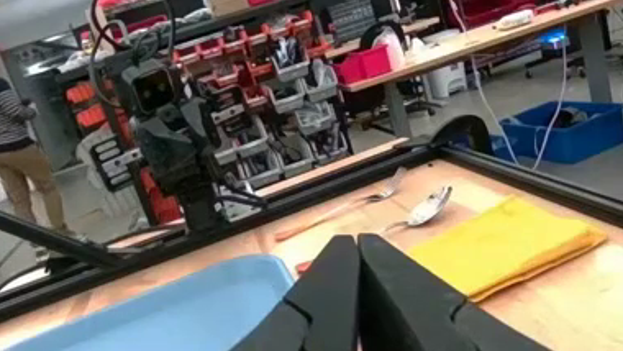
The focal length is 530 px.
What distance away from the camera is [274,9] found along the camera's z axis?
2300 millimetres

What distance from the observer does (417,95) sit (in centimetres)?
442.0

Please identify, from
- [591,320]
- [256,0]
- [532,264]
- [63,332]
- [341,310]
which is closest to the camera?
[341,310]

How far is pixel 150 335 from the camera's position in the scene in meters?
0.55

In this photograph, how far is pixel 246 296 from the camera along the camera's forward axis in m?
0.56

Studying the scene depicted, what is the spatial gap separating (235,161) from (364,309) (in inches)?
92.89

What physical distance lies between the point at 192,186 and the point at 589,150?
2.54 m

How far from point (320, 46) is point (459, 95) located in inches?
89.76

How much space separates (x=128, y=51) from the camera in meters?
0.61

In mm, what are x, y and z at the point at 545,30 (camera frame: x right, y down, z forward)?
(1110, -692, 2524)

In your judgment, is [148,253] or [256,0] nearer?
[148,253]

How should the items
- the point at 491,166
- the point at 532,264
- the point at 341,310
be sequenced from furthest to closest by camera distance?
1. the point at 491,166
2. the point at 532,264
3. the point at 341,310

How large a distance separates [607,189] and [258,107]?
1583 millimetres

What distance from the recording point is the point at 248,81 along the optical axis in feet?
7.78

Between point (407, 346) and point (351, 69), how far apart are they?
7.922 feet

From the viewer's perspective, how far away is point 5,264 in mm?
3550

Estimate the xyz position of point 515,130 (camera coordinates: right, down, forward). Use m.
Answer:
(1.102, -0.246, 2.886)

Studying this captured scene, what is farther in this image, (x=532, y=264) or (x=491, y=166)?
(x=491, y=166)

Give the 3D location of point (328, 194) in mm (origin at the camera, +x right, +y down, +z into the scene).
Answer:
(24, 27, 783)

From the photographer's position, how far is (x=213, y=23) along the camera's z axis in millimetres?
2279

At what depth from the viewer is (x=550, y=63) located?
4434mm

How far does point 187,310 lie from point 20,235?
0.30m

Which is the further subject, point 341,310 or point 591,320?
point 591,320
